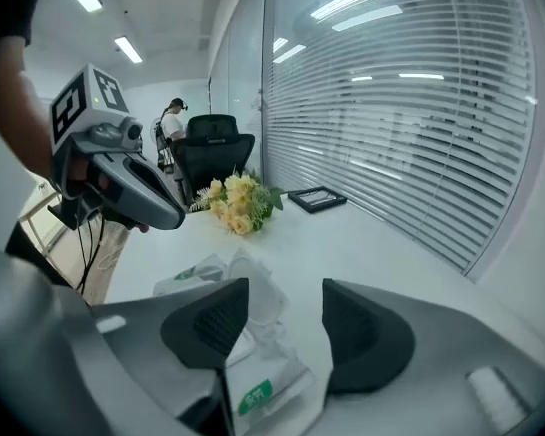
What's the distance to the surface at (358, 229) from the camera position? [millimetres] 333 mm.
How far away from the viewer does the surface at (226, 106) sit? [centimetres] 175.9 cm.
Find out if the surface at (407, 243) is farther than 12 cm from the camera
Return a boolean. True
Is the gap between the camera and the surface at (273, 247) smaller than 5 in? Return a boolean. False
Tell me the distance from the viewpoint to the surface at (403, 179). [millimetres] 291 mm.
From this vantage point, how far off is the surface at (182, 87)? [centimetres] 340.4 cm.
